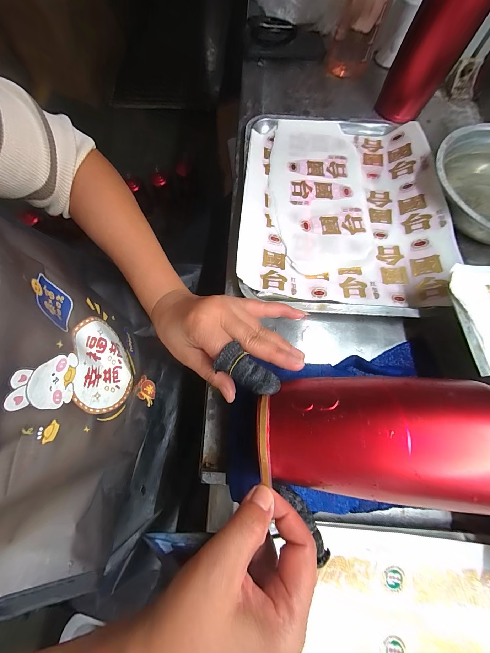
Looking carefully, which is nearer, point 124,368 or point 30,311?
point 30,311

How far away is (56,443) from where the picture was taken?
17.5cm

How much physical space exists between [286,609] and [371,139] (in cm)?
57.7

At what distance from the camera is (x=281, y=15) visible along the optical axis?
55.3 centimetres

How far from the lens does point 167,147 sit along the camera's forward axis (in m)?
1.66

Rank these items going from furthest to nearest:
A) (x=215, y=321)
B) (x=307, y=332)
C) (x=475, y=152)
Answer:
1. (x=475, y=152)
2. (x=307, y=332)
3. (x=215, y=321)

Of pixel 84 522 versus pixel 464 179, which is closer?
pixel 84 522

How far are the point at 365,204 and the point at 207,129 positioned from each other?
1.46 metres

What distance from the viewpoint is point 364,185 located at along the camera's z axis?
39.5 cm

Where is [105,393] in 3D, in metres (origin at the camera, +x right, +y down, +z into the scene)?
(-0.130, 0.061, 0.227)

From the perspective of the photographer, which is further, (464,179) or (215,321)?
(464,179)

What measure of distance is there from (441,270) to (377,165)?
20.3 centimetres

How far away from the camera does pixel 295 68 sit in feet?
1.65

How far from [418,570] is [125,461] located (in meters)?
0.27

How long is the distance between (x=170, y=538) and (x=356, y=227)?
1.306 ft

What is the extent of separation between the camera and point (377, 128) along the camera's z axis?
427 mm

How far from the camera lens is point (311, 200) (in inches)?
14.86

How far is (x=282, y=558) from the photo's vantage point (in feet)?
0.54

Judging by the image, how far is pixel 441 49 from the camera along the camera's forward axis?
1.262 feet

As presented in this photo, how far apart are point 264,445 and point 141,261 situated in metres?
0.22

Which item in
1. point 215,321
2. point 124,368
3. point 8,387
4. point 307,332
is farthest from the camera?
point 307,332

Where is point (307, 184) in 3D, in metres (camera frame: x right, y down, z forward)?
(0.091, -0.214, 0.387)

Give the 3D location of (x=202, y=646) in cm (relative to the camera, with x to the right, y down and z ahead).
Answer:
(-2.3, 16.6, 13.5)
